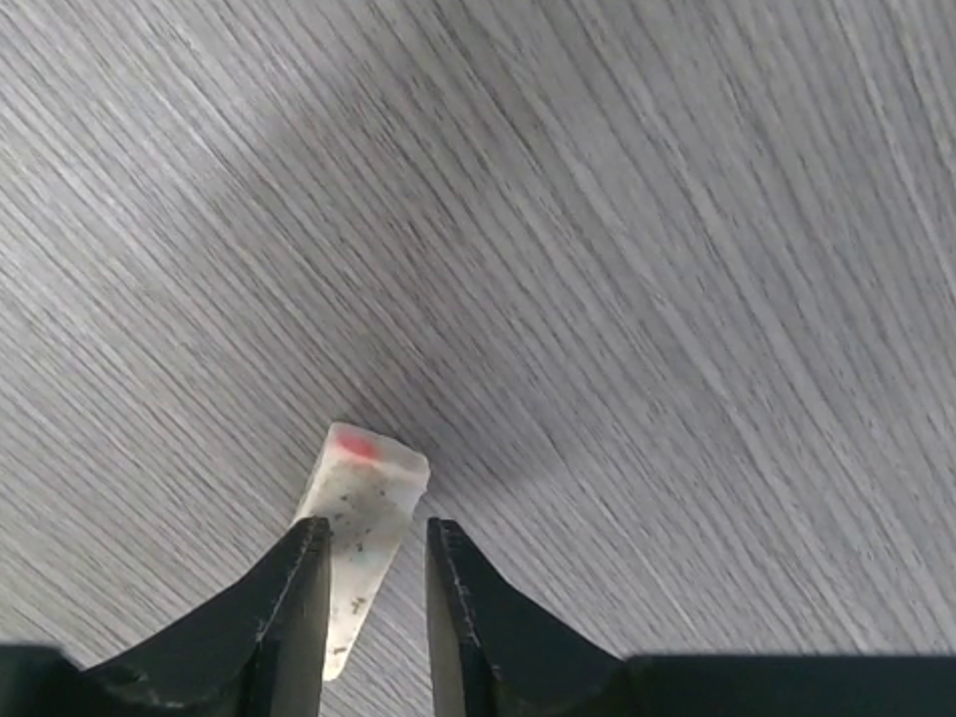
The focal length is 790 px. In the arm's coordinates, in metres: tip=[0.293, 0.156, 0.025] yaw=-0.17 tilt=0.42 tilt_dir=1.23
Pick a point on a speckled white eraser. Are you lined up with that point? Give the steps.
Speckled white eraser: pixel (369, 480)
Going straight down, the gripper lands at: (372, 529)
Offset right in the picture ≈ 0.000 m
Offset up in the picture ≈ 0.010 m
Picture right, in the arm's axes = (cos(yaw), sin(yaw)) = (cos(-0.17), sin(-0.17)) = (0.986, -0.169)
Picture up, in the arm's axes = (-sin(yaw), cos(yaw)) = (0.169, 0.986)
Move = offset right × picture right + offset up × picture up = 0.000 × (0.986, -0.169) + 0.010 × (0.169, 0.986) = (0.002, 0.010) m
Target = tip + move = (0.293, 0.156) + (0.002, 0.010) = (0.295, 0.166) m
Distance to move = √(0.002² + 0.010²) = 0.010 m
Lined up (within 0.02 m)? 0.010 < 0.02, so yes
